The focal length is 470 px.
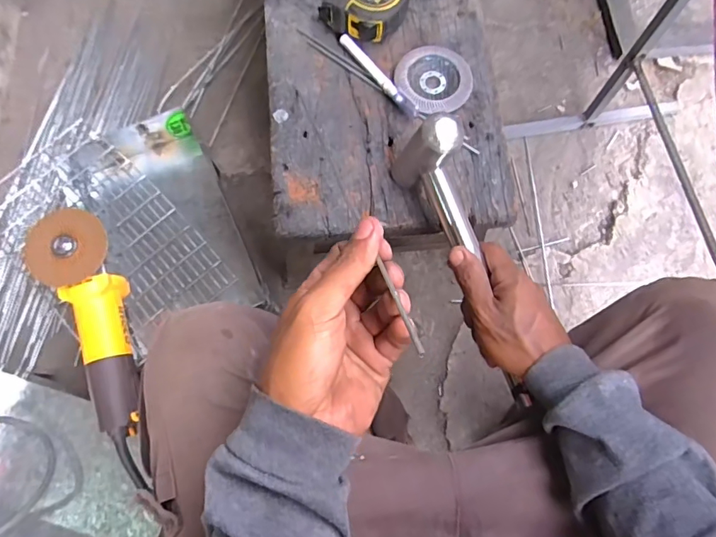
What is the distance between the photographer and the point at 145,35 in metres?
1.014

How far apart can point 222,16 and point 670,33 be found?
932 mm

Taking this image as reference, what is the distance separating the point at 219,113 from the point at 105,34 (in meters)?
0.322

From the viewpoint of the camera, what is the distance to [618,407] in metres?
0.314

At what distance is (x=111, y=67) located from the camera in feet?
3.280

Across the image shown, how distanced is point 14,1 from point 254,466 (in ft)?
3.954

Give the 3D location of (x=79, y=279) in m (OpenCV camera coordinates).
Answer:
(-0.353, 0.014, 0.607)

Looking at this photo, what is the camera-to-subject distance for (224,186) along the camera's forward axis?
0.913m

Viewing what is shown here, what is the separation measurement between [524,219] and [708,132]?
0.414 metres

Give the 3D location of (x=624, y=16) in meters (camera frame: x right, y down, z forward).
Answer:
(0.568, -0.535, 0.979)

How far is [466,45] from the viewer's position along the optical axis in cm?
51.9

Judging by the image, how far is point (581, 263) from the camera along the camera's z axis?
85.9cm

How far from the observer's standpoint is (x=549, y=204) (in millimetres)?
898

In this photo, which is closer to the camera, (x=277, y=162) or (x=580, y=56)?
(x=277, y=162)

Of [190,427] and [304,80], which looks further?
[304,80]

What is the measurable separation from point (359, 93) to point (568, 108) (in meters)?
0.622

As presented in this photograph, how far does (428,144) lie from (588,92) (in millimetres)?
736

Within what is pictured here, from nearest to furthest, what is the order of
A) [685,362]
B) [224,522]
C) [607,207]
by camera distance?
[224,522] < [685,362] < [607,207]

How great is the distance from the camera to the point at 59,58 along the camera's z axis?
1.012m

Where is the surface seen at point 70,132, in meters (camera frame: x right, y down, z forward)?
(-0.563, -0.268, 0.942)

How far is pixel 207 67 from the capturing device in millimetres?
961

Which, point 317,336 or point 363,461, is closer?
point 317,336

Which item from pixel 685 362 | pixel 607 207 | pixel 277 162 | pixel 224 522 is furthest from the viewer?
pixel 607 207
